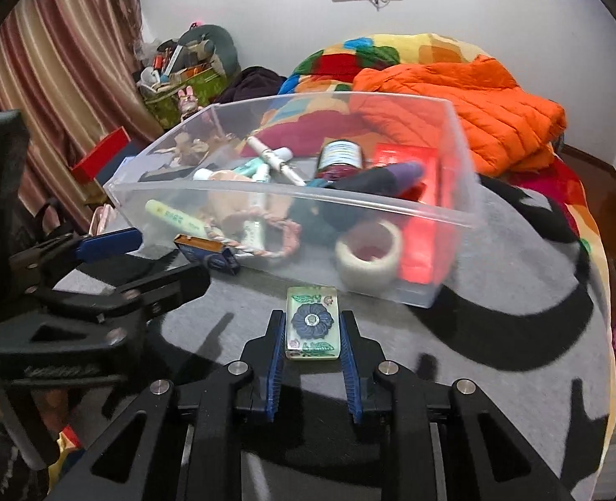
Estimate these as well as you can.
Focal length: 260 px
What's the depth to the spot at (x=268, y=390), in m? Maybe 0.070 meters.
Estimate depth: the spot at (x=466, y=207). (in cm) I'd say 9.0 centimeters.
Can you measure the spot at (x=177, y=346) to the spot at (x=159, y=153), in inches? The distance is about 7.1 inches.
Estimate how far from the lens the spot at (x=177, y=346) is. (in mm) Somewhere near 142 millimeters.
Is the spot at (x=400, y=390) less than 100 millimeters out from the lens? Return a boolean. True
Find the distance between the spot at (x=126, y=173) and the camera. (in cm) It's about 18.0 centimeters away.
